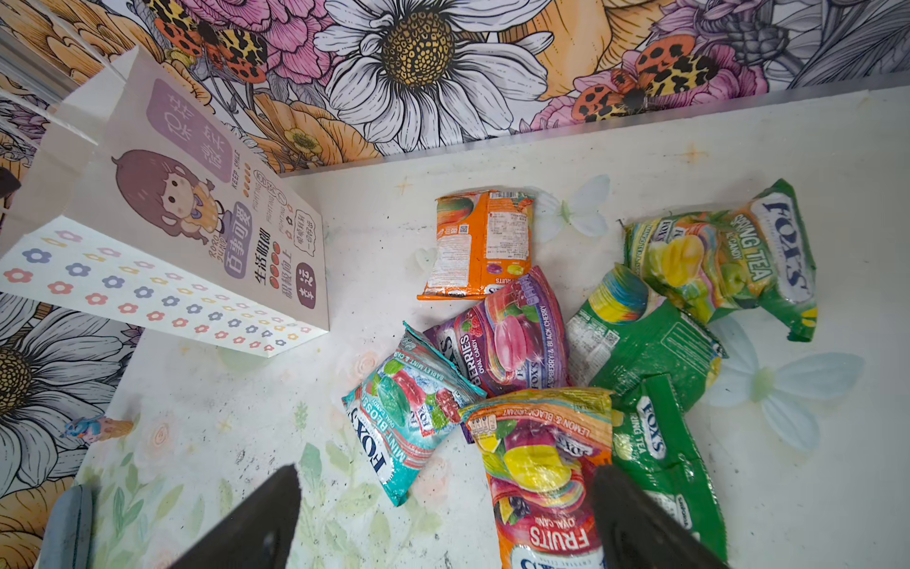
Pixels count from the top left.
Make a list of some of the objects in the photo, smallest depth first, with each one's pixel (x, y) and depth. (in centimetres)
- orange candy bag: [541, 451], 23.6 cm
- green candy bag: [653, 445], 24.0 cm
- green candy bag: [711, 265], 26.1 cm
- green candy bag: [626, 332], 27.5 cm
- white paper gift bag: [147, 211], 27.6 cm
- red fruit candy bag: [514, 339], 31.0 cm
- teal mint candy bag: [398, 415], 33.2 cm
- orange candy bag: [484, 237], 37.9 cm
- small ice cream figurine: [100, 427], 49.8 cm

